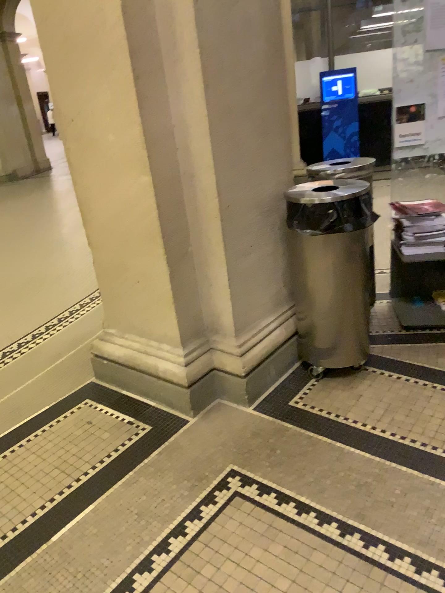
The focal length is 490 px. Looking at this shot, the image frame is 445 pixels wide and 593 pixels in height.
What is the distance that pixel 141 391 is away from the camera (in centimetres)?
241

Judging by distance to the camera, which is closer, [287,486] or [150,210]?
[287,486]

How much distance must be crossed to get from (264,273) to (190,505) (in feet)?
3.69

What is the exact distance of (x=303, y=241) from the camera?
2.24m

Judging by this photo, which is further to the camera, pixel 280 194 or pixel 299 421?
pixel 280 194

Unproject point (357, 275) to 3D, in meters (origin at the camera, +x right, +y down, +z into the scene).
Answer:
(0.62, -0.07, 2.26)

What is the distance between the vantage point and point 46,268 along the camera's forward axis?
187 inches

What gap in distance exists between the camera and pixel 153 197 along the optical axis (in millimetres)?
2021

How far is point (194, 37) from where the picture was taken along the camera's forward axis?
1818 millimetres

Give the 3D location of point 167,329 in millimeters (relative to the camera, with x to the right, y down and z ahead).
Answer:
(-249, 178, 2246)

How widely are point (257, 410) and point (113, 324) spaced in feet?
2.80

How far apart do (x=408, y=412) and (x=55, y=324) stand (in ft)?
8.02

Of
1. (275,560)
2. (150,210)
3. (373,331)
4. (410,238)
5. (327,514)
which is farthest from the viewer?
(373,331)

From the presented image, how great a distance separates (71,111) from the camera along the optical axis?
212cm

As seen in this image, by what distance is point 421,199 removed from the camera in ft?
9.16

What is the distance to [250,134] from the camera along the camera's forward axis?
85.9 inches

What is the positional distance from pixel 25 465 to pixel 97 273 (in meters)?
0.93

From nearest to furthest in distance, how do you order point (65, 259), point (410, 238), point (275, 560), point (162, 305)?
point (275, 560) < point (162, 305) < point (410, 238) < point (65, 259)

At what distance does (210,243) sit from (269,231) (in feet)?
1.21

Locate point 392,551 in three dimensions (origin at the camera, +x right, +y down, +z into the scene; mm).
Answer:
(523, 804, 1510)

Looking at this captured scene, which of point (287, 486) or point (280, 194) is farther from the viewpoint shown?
point (280, 194)

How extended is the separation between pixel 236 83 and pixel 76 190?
0.88 meters

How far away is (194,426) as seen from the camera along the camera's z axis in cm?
221
